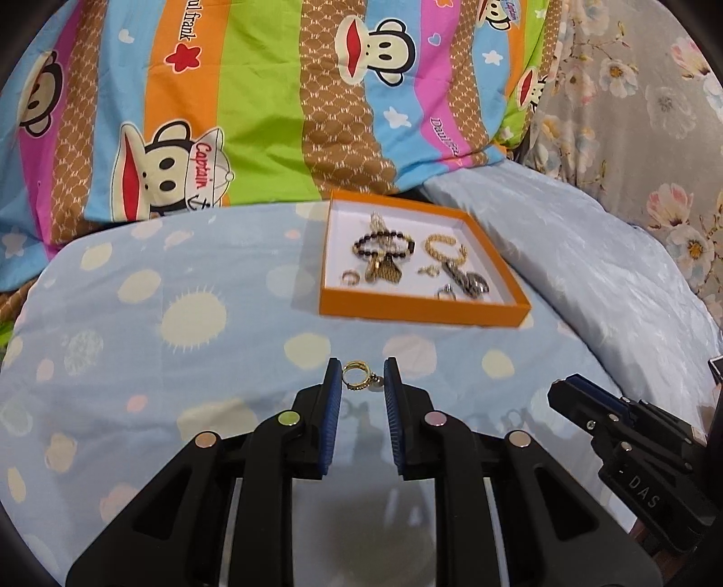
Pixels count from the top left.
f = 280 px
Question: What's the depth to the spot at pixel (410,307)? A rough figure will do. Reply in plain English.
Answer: It's about 0.23 m away.

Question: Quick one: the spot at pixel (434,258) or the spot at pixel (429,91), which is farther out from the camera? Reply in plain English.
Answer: The farther one is the spot at pixel (429,91).

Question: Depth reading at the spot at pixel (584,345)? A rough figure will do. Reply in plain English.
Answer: Depth: 0.26 m.

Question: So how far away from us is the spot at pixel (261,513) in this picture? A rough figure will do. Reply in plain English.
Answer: Maybe 0.04 m.

